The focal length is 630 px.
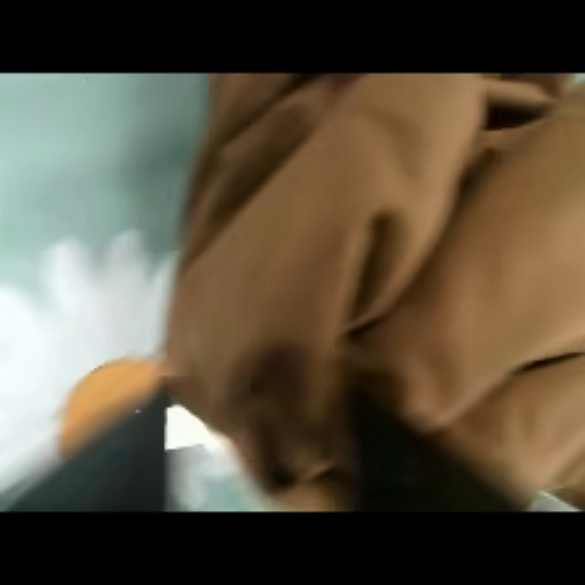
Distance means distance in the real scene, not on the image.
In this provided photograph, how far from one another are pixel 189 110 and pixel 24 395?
0.333ft

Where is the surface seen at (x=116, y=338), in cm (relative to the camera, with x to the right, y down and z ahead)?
(-5.1, 1.2, 20.4)

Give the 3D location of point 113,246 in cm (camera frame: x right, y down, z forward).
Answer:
(-4.9, -1.7, 19.4)

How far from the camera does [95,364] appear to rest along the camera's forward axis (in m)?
0.202

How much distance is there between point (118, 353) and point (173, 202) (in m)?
0.053

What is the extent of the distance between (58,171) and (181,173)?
3.9cm

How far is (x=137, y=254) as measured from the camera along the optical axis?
0.200 metres

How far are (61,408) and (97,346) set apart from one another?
2.3 cm

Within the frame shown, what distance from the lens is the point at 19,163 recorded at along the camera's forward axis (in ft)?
0.567

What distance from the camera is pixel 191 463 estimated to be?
23.7 centimetres

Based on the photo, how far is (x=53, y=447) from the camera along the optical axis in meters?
0.202

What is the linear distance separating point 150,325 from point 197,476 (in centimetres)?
6.8

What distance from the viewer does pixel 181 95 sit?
0.633 feet

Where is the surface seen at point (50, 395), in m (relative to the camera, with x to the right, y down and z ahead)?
(-0.069, 0.029, 0.196)

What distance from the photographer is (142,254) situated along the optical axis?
20.1 cm

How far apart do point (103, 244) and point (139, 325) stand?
0.100ft

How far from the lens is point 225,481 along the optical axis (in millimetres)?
249

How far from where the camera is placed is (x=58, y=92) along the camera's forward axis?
173 millimetres
